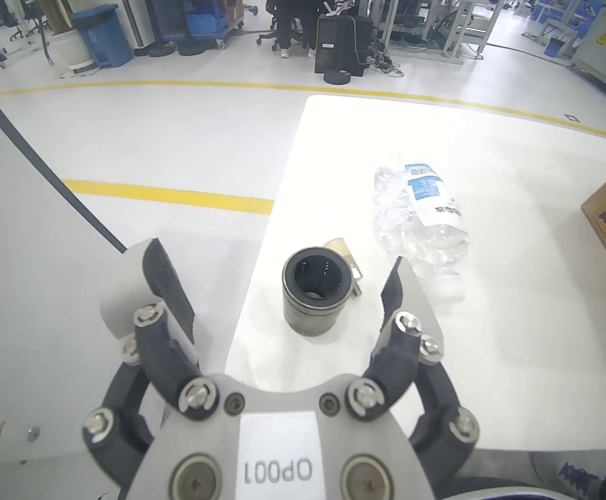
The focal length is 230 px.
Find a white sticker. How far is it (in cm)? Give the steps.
Position in the image: (278, 447)
Opposite edges: (238, 455), (321, 455)
Size in the image = 321 - 238 = 83 px
Physical size ≈ 1.9 cm
Depth = focal length × physical size / size in the image = 230 × 1.9 / 83 = 5.3 cm
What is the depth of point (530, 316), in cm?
21.2
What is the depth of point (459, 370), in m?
0.187
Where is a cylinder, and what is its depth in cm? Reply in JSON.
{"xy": [316, 276], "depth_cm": 18.7}
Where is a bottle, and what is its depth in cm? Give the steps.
Position in the image: (417, 221)
Opposite edges: (387, 252), (458, 208)
Size in the image = √((458 - 387)² + (252 - 208)²) = 84 px
Physical size ≈ 8.1 cm
Depth = focal length × physical size / size in the image = 230 × 8.1 / 84 = 22.2 cm
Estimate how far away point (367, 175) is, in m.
0.336
